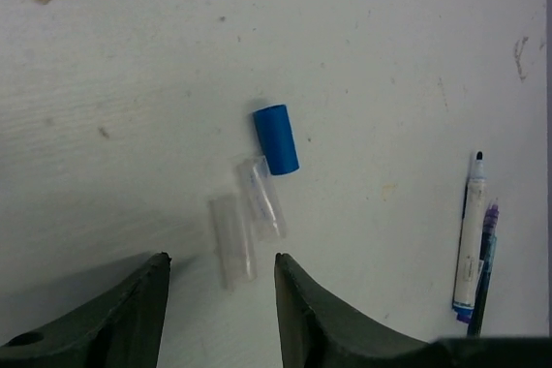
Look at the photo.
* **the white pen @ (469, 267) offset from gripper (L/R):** right by 7.8 inches
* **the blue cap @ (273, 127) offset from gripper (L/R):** right by 0.8 inches
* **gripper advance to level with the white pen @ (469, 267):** 3.4 inches
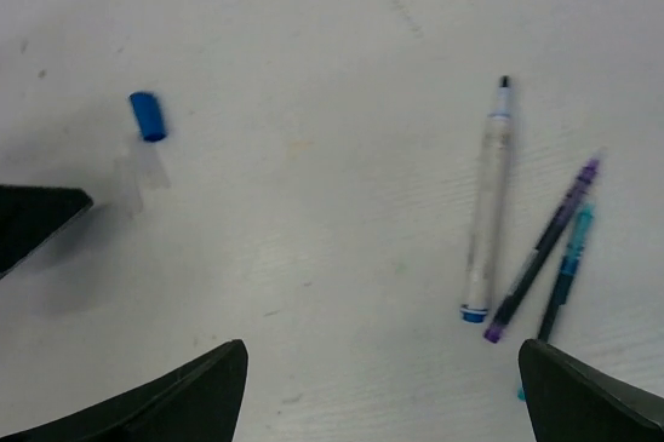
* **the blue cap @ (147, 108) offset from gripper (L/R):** left by 6.4 inches
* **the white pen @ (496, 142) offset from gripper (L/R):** right by 2.4 inches
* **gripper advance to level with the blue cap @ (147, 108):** 8.3 inches
